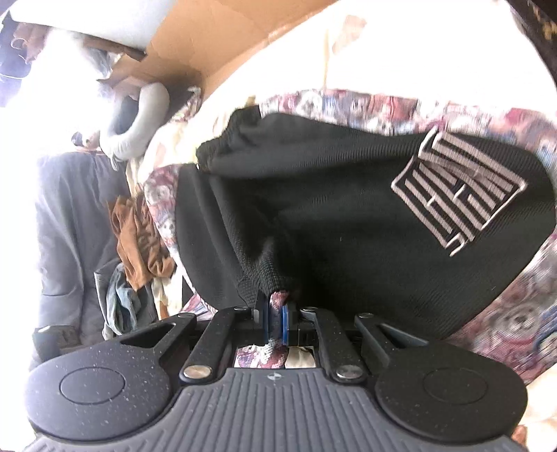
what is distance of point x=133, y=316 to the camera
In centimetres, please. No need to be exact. 55 cm.
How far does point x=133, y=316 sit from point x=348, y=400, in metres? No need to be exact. 0.65 m.
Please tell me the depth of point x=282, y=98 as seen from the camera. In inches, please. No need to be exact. 11 in.
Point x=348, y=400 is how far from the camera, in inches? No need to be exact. 2 in.
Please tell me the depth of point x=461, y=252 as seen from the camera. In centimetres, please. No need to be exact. 15 cm.
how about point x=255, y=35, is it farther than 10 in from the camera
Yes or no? Yes.
